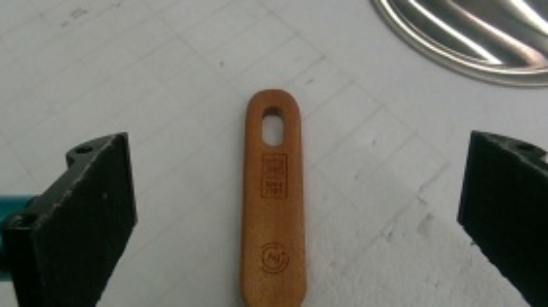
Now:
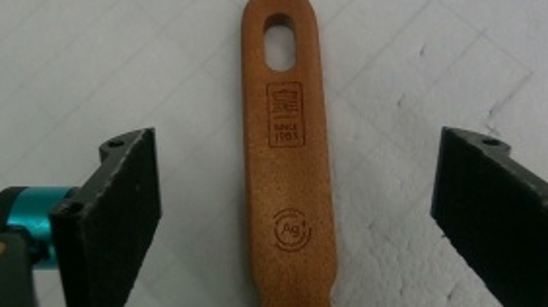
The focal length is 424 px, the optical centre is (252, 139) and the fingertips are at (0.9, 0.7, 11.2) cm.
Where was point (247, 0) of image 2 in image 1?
[252, 96]
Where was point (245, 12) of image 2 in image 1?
[250, 103]
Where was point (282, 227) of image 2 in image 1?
[267, 255]
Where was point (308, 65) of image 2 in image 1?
[292, 143]
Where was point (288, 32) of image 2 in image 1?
[279, 120]
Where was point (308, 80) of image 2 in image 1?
[291, 153]
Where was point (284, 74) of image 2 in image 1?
[275, 148]
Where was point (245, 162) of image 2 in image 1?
[243, 207]
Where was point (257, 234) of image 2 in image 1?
[248, 259]
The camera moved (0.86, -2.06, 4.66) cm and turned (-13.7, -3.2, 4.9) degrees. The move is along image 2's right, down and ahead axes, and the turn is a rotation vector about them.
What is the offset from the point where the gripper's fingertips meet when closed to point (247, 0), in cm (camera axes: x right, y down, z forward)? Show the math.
Same point in image 1: (252, 96)
Lens distortion: small
Without the rotation = (252, 96) rotated by (13.7, 3.2, -4.9) degrees = (268, -12)
Shift in x = 268 - 247 = 21 px
Pixels from centre = 268 - 252 = 16 px
Depth = (focal length × move right - pixels from centre × move ahead) / shift = (424 × 0.86 - 16 × 4.66) / 21 = (364.64 - 74.56) / 21 = 290.08 / 21 = 13.8 cm
Right of the camera = (x - centre x) × depth / focal length = (247 - 252) × 13.8 / 424 = -0.2 cm
Down from the camera = (y - centre y) × depth / focal length = (0 - 139) × 13.8 / 424 = -4.5 cm
Offset = (right, down, depth) - fingertips = (-0.2, -4.5, 13.8) - (0.9, 0.7, 11.2) = (-1.1, -5.2, 2.6) cm
Between the fingers? no
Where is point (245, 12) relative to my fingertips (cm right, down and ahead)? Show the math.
Same point in image 1: (250, 103)
Lens distortion: small
Without the rotation = (250, 103) rotated by (13.7, 3.2, -4.9) degrees = (267, -4)
Shift in x = 267 - 245 = 22 px
Pixels from centre = 267 - 252 = 15 px
Depth = (focal length × move right - pixels from centre × move ahead) / shift = (424 × 0.86 - 15 × 4.66) / 22 = (364.64 - 69.9) / 22 = 294.74 / 22 = 13.4 cm
Right of the camera = (x - centre x) × depth / focal length = (245 - 252) × 13.4 / 424 = -0.2 cm
Down from the camera = (y - centre y) × depth / focal length = (12 - 139) × 13.4 / 424 = -4.0 cm
Offset = (right, down, depth) - fingertips = (-0.2, -4.0, 13.4) - (0.9, 0.7, 11.2) = (-1.1, -4.7, 2.2) cm
Between the fingers? no
